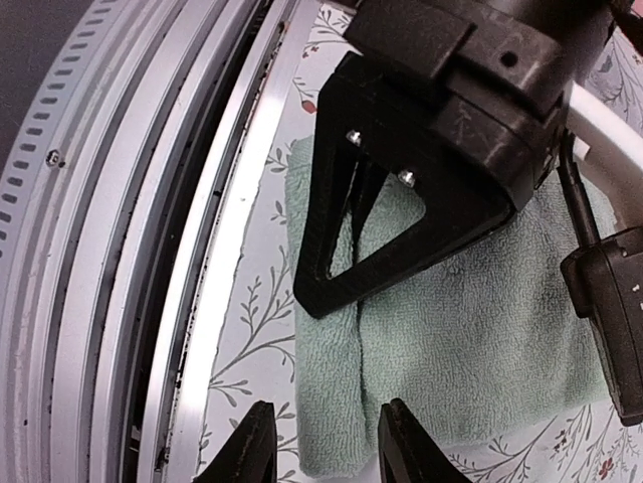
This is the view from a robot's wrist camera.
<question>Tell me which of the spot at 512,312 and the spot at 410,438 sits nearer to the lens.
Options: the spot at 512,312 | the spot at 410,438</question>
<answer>the spot at 410,438</answer>
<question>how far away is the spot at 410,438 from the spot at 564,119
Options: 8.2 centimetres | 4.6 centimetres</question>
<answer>8.2 centimetres</answer>
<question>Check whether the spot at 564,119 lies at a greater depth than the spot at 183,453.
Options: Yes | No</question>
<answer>No</answer>
